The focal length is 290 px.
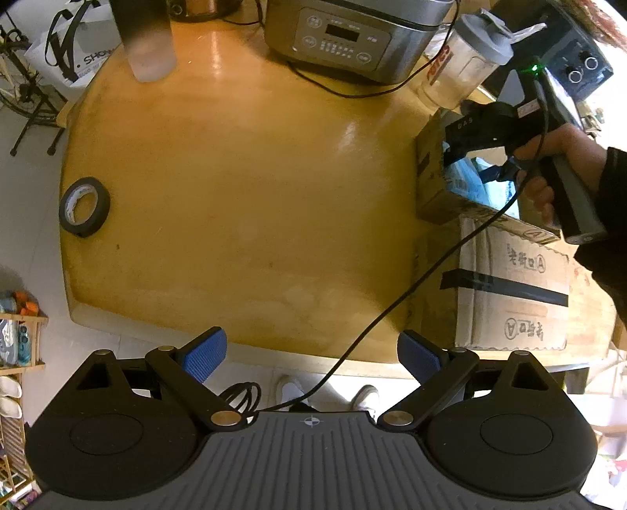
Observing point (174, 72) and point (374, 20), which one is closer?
point (374, 20)

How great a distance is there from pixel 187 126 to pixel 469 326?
39.0cm

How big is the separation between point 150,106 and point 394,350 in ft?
1.462

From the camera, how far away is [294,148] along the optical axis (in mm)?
336

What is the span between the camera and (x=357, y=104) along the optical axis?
367 millimetres

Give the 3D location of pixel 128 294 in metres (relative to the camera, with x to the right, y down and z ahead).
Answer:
(-0.198, 0.032, 0.271)

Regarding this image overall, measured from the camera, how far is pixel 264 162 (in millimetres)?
325

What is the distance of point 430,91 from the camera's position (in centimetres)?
37.1

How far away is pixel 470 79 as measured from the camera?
0.308m

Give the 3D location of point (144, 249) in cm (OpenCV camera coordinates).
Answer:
(-18.3, -1.7, 28.3)

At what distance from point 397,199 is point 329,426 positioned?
1.079 ft

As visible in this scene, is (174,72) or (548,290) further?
(174,72)

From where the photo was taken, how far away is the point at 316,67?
1.209 feet

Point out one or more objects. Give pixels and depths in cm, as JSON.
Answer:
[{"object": "frosted cup", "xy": [146, 42], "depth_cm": 25.1}, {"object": "desk", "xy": [243, 165], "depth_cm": 32.0}, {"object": "shaker bottle", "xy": [466, 59], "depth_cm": 27.7}, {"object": "rice cooker", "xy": [348, 37], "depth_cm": 26.7}]

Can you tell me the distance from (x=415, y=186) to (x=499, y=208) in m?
0.137

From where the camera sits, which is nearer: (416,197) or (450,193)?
(450,193)

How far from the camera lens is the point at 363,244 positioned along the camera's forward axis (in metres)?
0.327

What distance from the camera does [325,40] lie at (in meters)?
0.278
